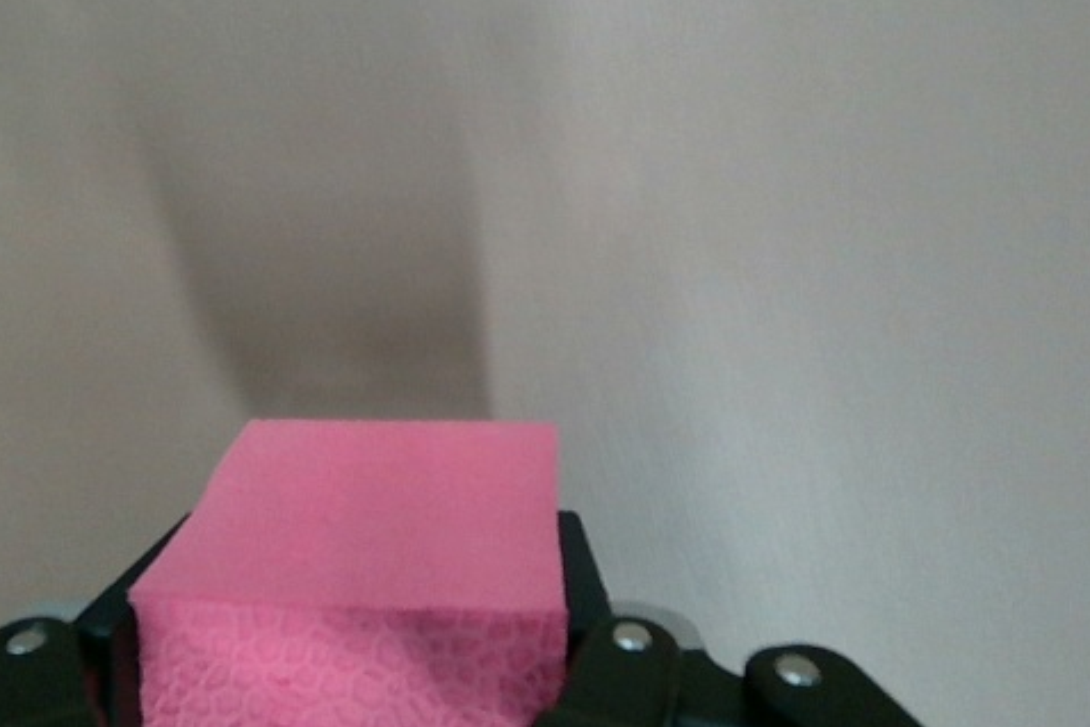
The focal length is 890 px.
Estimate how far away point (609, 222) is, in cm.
21.7
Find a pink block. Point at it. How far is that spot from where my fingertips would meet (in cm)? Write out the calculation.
Where the fingertips would meet: pixel (378, 580), depth ≈ 16.4 cm
Pink block: pixel (352, 614), depth ≈ 11.5 cm
Ahead = object depth - fingertip depth = 11.5 - 16.4 = -4.9 cm
Right of the fingertips ≈ 0.0 cm
Down from the fingertips ≈ -1.4 cm
Straight-line distance = √(ahead² + right² + down²) = √((-4.9)² + 0.0² + (-1.4)²) = 5.1 cm
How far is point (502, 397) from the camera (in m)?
0.23
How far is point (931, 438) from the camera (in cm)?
22.3
